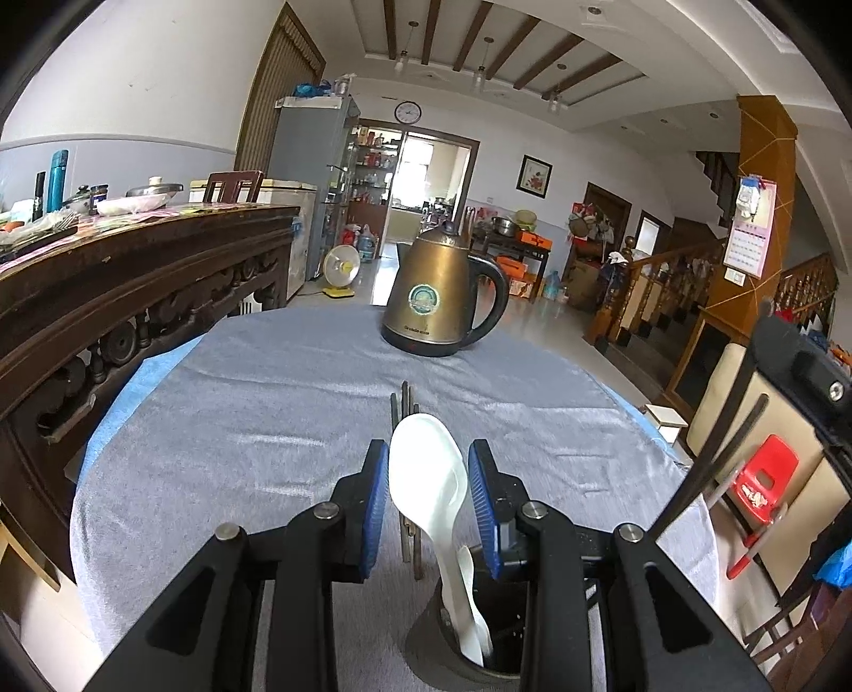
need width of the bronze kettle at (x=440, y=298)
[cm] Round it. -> Close to 21 cm.
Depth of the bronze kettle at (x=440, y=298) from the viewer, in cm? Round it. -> Looks like 54 cm.
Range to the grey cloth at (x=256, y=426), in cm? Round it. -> The grey cloth at (x=256, y=426) sits about 33 cm away.
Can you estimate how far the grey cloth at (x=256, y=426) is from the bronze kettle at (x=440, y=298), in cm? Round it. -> That's roughly 35 cm.
